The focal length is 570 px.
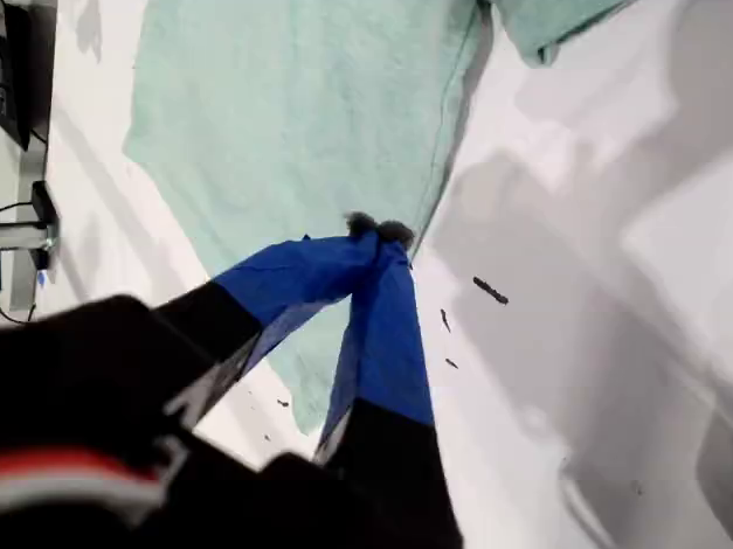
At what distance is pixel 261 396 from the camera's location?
34.7 centimetres

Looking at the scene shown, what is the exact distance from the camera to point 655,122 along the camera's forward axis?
162 mm

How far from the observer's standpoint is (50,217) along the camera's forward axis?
58.4 cm

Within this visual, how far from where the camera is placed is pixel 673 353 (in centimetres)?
17.0

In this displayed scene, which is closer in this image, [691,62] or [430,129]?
[691,62]

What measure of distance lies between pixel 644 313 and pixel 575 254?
0.027 meters

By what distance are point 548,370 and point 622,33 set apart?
10.9 cm

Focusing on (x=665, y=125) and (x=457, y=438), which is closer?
(x=665, y=125)

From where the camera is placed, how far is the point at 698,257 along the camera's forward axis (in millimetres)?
160

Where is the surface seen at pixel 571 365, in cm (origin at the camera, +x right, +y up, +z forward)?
(6.9, -3.1, 19.5)

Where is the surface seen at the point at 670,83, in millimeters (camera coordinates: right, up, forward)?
(82, 52, 157)

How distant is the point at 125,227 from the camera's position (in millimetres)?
462

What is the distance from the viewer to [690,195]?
0.159 meters

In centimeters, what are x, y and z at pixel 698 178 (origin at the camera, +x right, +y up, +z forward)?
(8.9, 2.6, 15.7)

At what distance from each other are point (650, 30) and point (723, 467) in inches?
4.89

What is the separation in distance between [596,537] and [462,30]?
179 millimetres

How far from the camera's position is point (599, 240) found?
18.0 cm

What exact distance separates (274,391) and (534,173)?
210 mm

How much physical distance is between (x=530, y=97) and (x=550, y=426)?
0.114 m

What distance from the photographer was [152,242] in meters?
0.430
